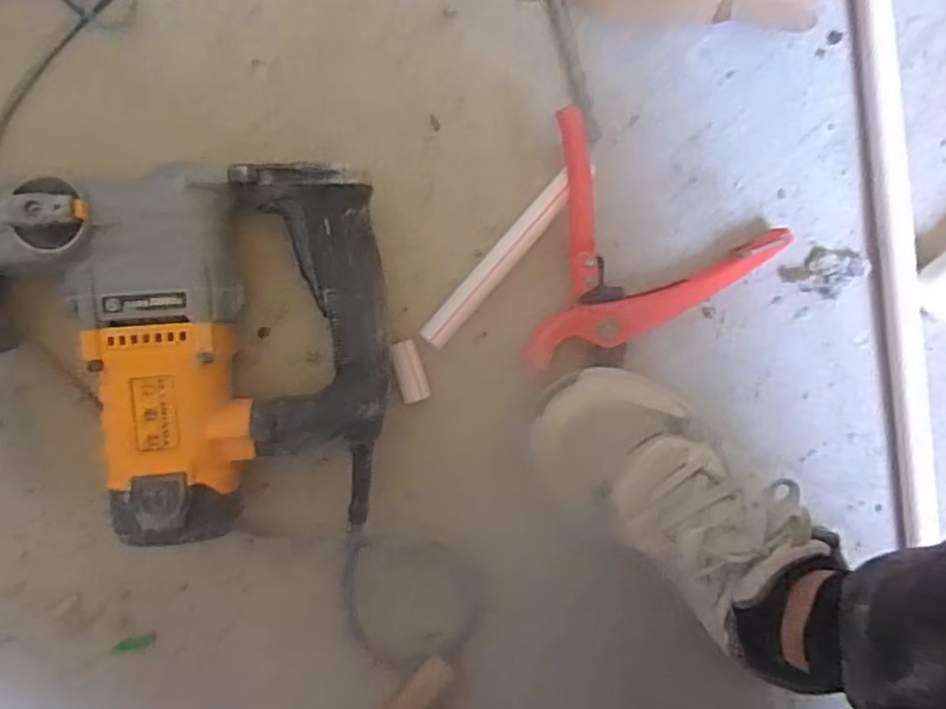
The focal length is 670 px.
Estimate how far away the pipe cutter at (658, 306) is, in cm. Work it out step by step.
Opposite edges: (528, 367), (790, 233)
True size across the line of sight ≈ 21.2 cm
Apparent size = √((790 − 528)² + (367 − 233)²) = 294 px
Distance = focal length × true size / apparent size = 670 × 21.2 / 294 = 48.3 cm
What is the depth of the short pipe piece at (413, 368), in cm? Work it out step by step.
Opposite edges: (401, 341), (418, 403)
True size across the line of sight ≈ 4.6 cm
Apparent size = √((418 − 401)² + (403 − 341)²) = 64 px
Distance = focal length × true size / apparent size = 670 × 4.6 / 64 = 48.2 cm
